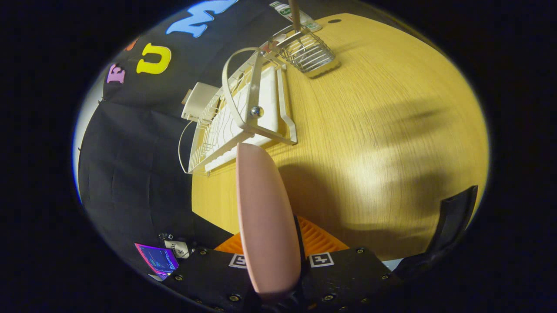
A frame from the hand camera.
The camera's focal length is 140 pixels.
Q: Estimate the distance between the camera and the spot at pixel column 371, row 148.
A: Approx. 12.9cm.
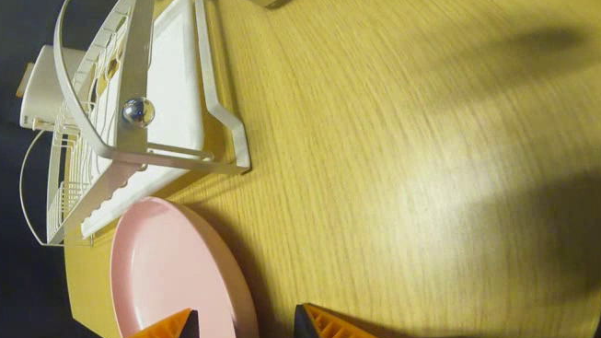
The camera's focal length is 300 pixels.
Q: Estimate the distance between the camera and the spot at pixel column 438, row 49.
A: Approx. 12.3cm.
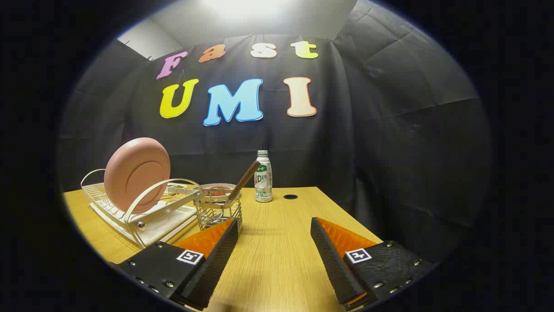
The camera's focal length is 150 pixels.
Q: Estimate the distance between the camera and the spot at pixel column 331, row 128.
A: Approx. 77.1cm.
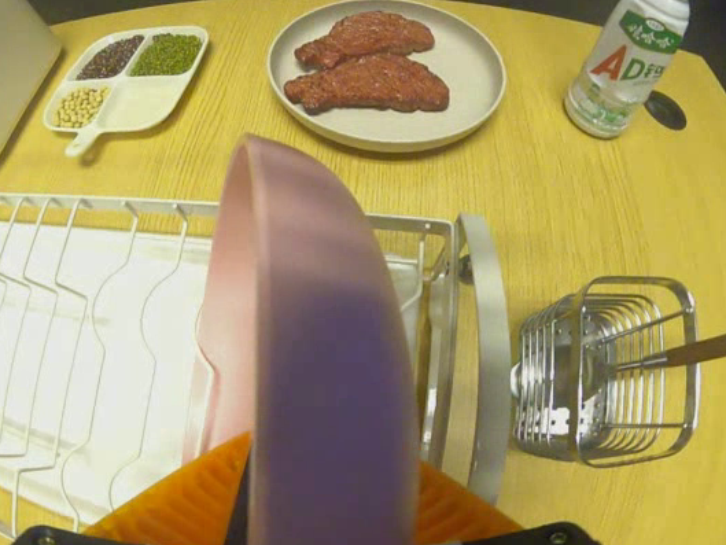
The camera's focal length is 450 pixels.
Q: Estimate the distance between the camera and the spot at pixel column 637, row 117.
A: Approx. 34.2cm.
